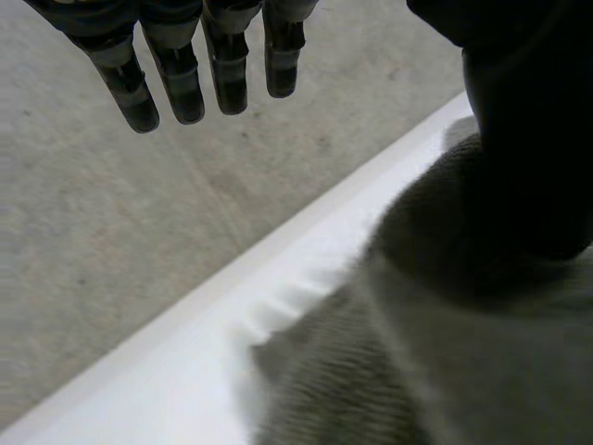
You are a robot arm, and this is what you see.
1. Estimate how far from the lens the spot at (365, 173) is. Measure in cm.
57.5 cm.
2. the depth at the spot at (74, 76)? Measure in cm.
48.8 cm.
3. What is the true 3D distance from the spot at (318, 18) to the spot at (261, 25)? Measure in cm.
10.8 cm.
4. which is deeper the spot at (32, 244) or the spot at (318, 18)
The spot at (318, 18).
